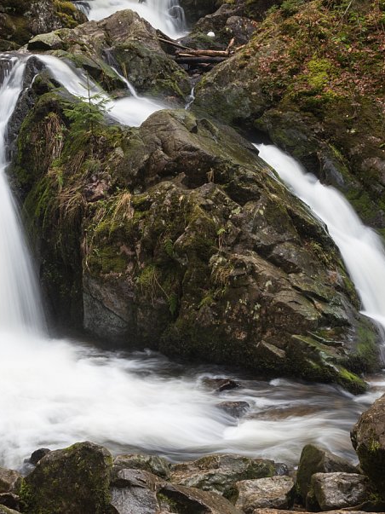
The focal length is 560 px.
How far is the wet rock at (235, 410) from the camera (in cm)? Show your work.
Edges: (216, 405), (250, 405)
Physical span ≈ 34.7 cm
Apparent span = 250 - 216 = 34 px
Distance = focal length · physical span / apparent span = 560 · 34.7 / 34 = 571.5 cm
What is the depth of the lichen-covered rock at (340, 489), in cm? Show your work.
Edges: (310, 492), (367, 489)
Physical span ≈ 35.2 cm
Apparent span = √((367 - 310)² + (492 - 489)²) = 57 px
Distance = focal length · physical span / apparent span = 560 · 35.2 / 57 = 345.8 cm
